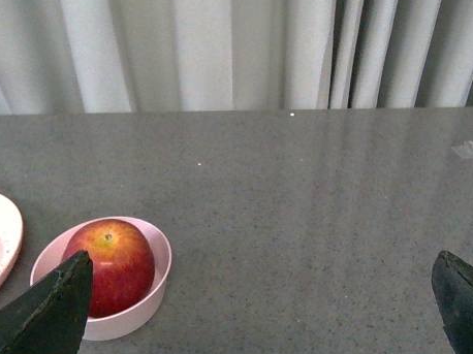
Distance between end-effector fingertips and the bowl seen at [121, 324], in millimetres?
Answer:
About 270 mm straight-line.
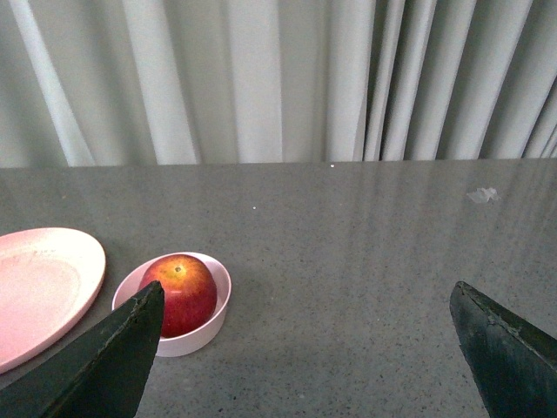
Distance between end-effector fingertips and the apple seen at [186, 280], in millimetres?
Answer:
About 256 mm straight-line.
